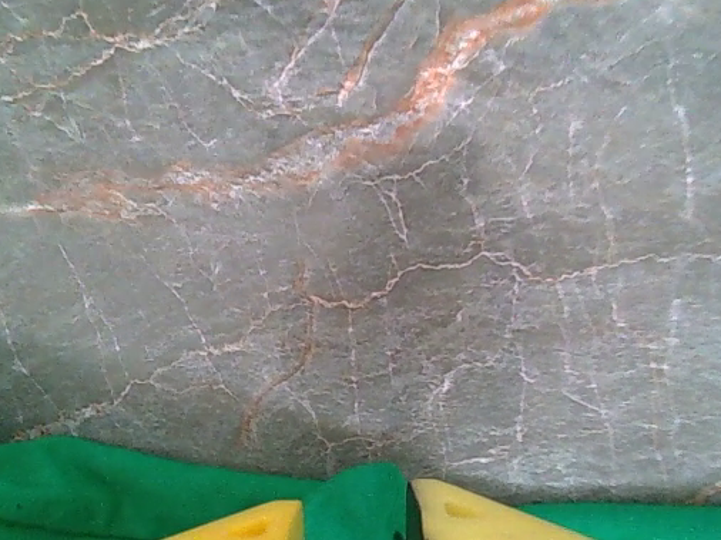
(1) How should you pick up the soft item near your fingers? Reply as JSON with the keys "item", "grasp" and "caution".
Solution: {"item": "green fabric", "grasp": "pinch a raised fold between both fingers and lift slowly", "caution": "avoid pressing or scraping the fingertips against the hard surface"}
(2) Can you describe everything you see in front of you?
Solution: I'm looking at a grey stone-like surface crossed by white and rusty-orange veins. Along the bottom of the view there is bright green fabric, with two yellow gripper fingers in front of it.
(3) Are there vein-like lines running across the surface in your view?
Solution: Yes, the surface has many vein-like lines.
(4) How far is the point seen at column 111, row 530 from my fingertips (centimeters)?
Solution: Looks like 6.6cm.
